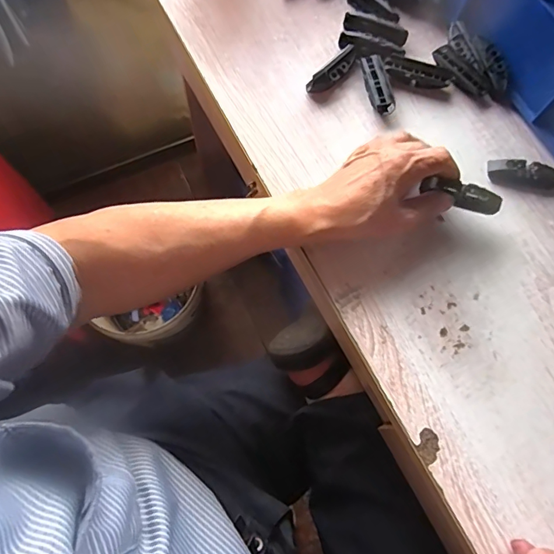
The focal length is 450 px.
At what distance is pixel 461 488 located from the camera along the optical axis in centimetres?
37.1

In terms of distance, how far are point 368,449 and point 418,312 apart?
217mm

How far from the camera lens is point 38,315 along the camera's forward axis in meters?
0.304

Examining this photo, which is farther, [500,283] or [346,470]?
[346,470]

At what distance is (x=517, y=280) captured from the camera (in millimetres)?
425

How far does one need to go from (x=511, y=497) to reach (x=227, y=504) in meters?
0.253

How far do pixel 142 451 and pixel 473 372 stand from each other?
29.8cm

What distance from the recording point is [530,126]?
0.479 metres

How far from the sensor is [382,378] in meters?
0.393

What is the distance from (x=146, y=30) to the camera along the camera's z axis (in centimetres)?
98.7

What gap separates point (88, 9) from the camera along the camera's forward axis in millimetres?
942

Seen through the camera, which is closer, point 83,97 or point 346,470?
point 346,470

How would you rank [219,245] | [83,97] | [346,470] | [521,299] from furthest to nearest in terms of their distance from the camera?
[83,97] → [346,470] → [521,299] → [219,245]

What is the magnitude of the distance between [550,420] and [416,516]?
0.208 m

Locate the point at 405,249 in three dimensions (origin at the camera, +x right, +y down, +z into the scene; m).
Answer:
(0.122, -0.027, 0.423)

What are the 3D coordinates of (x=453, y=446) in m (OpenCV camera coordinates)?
(0.148, 0.142, 0.381)

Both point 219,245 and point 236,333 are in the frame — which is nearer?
point 219,245

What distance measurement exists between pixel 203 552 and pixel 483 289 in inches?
12.85

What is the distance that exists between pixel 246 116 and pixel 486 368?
0.334 metres

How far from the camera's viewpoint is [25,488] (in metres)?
0.268

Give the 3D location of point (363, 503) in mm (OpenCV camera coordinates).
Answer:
(100, 264, 535)

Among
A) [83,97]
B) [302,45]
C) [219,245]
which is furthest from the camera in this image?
[83,97]

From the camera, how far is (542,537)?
363mm
